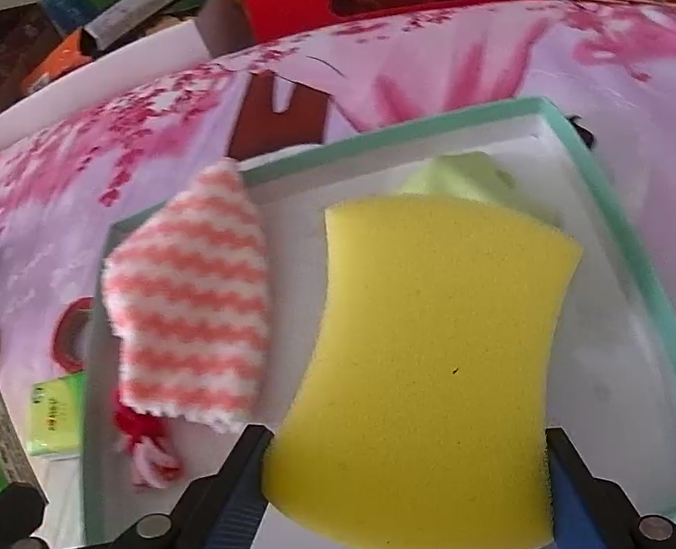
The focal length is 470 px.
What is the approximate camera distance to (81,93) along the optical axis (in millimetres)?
473

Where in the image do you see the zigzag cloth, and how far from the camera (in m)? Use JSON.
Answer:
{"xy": [192, 297], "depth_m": 0.231}

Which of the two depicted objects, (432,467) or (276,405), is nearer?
(432,467)

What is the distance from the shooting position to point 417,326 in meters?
0.12

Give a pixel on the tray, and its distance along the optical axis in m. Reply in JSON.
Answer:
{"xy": [645, 266], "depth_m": 0.180}

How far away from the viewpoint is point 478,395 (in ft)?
0.34

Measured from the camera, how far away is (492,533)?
3.54 inches

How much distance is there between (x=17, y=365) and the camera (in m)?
0.30

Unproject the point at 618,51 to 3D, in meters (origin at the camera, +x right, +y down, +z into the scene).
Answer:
(0.211, -0.182, 0.293)

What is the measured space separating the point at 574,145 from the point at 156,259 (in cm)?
23.0

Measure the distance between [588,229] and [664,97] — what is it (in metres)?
0.15

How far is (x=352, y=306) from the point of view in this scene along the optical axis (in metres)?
0.12

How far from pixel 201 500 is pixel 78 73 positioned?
0.54 meters

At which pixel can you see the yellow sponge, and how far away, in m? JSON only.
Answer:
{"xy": [430, 374], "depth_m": 0.109}

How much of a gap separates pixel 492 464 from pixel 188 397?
6.32 inches

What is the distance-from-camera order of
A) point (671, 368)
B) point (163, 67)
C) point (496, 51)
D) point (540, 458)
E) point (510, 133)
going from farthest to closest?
point (163, 67)
point (496, 51)
point (510, 133)
point (671, 368)
point (540, 458)

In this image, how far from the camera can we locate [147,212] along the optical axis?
0.952 ft

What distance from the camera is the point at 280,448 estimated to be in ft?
0.36

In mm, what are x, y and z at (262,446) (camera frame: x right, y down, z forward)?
(-19, 42, 110)

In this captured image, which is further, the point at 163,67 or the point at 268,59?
the point at 163,67
